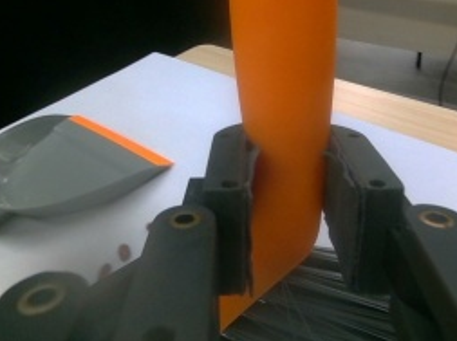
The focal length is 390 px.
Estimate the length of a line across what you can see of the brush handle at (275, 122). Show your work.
Real span ≈ 2.1 cm
Opposite edges: (242, 122), (329, 123)
Apparent span = sqrt((329 - 242)^2 + (123 - 122)^2) = 87 px
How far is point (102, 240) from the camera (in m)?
0.33
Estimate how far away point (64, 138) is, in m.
0.45
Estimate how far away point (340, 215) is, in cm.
8.7
